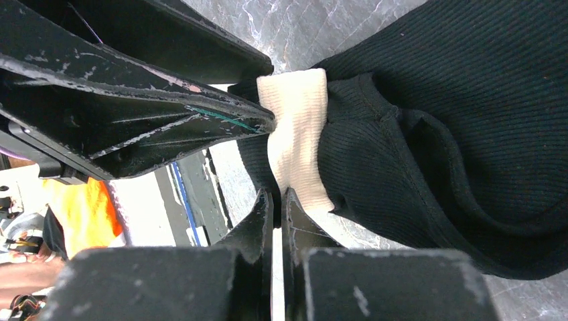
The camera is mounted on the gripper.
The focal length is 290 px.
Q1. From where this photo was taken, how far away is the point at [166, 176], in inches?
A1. Roughly 12.4 inches.

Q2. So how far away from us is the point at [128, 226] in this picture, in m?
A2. Roughly 0.443 metres.

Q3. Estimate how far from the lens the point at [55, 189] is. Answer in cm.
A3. Roughly 48.2 centimetres.

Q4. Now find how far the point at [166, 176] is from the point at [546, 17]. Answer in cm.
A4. Roughly 31.3 centimetres.

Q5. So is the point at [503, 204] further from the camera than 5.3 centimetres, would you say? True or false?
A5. True.

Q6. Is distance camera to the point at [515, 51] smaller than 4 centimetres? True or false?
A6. False.

